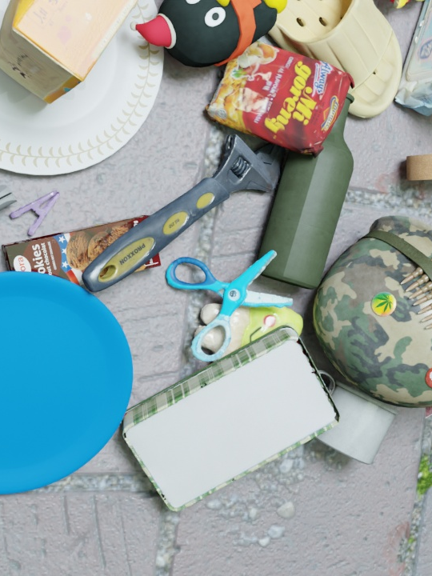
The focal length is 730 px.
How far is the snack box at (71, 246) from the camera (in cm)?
70.9
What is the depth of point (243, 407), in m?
0.729
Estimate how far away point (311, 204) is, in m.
0.740
